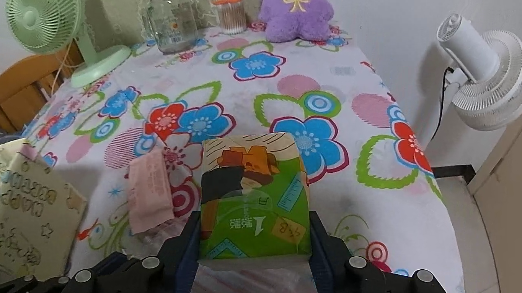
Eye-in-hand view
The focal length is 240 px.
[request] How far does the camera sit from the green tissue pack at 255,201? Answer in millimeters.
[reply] 107 millimeters.
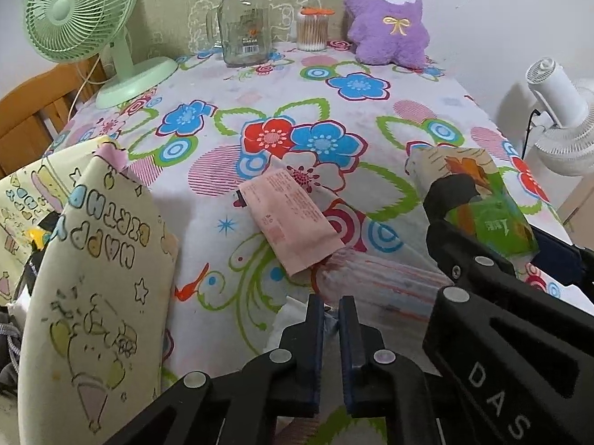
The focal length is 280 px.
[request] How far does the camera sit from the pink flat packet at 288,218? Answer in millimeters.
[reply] 175 millimeters.
